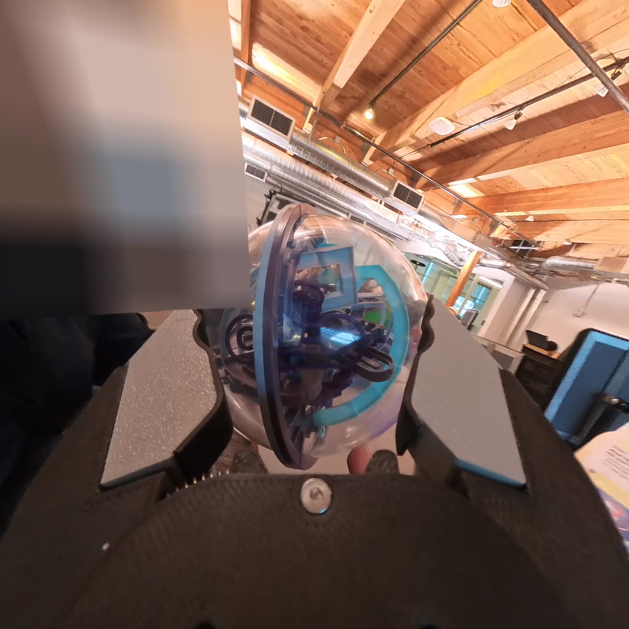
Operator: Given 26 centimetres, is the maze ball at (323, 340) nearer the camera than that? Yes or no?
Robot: Yes.
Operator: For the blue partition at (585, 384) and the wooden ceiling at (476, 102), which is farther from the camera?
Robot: The wooden ceiling lies farther out.
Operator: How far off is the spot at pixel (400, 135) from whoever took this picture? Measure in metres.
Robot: Estimated at 3.96 metres.
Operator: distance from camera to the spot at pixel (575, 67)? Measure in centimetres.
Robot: 237 centimetres, roughly.
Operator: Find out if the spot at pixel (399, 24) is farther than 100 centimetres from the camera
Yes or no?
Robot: Yes.
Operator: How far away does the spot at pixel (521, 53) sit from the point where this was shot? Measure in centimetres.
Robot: I'd estimate 229 centimetres.
